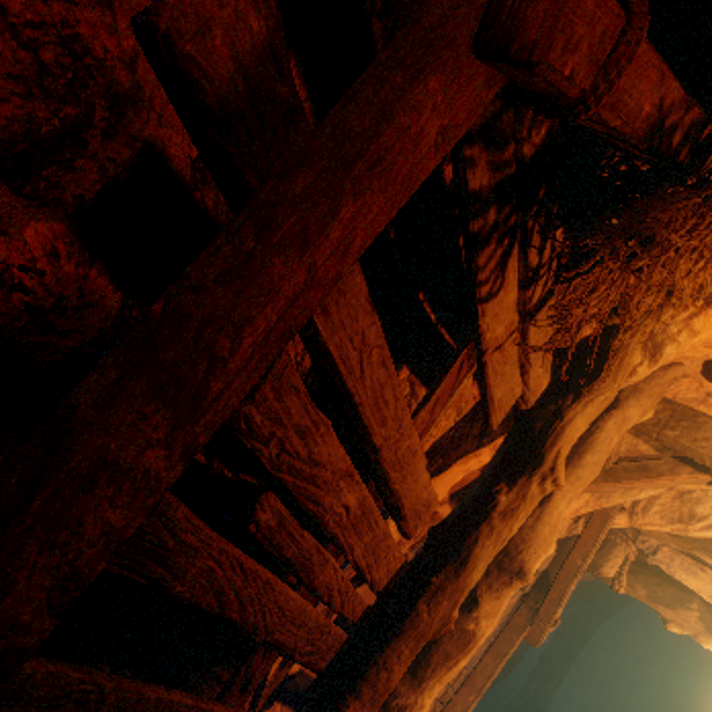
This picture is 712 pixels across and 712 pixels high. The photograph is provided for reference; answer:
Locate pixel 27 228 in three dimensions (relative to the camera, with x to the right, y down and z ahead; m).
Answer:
(-0.73, -0.28, 1.41)

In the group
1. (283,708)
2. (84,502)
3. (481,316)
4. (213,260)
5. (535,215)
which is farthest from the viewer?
(283,708)

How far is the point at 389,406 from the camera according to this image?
235 cm

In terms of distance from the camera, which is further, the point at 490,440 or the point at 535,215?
the point at 490,440

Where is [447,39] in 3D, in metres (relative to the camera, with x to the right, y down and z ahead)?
(0.18, -0.65, 1.50)

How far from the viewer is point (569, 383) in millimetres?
3817

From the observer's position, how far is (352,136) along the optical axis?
1426mm

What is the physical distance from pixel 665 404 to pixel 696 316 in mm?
1269

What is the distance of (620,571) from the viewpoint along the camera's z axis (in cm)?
682

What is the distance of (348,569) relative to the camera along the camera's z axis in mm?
3930

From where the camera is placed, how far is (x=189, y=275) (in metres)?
1.31

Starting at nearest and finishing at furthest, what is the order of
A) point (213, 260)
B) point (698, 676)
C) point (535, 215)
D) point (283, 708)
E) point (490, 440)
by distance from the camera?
point (213, 260) → point (535, 215) → point (490, 440) → point (283, 708) → point (698, 676)

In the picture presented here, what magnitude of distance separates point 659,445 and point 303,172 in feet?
16.0

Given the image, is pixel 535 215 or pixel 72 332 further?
pixel 535 215

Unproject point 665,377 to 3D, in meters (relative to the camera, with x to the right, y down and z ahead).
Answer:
(2.13, 0.19, 4.96)

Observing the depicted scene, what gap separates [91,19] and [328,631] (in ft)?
8.40

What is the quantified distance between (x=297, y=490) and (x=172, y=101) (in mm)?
1297

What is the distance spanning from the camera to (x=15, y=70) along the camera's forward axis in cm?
131

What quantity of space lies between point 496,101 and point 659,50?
0.80 meters

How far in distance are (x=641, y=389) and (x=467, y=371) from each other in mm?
2411

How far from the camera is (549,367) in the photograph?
12.1ft

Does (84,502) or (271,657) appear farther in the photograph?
(271,657)

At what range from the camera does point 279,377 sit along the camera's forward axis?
5.81ft
